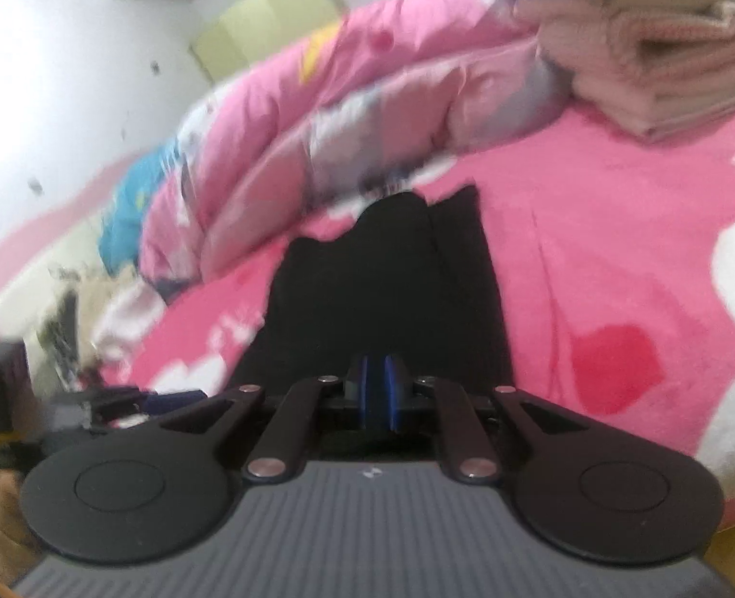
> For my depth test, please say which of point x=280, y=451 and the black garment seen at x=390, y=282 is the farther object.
The black garment seen at x=390, y=282.
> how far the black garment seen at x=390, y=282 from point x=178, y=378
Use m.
Roughly 0.309 m.
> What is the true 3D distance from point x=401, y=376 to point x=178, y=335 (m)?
Roughly 0.551 m.
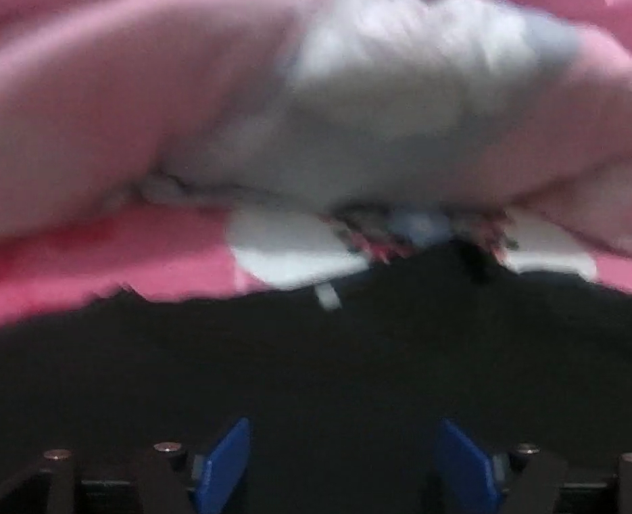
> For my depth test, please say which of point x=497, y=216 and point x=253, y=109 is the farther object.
Point x=497, y=216.
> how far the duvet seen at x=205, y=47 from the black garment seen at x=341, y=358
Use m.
Roughly 0.160 m.
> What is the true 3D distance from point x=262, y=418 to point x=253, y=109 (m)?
Roughly 0.154 m.
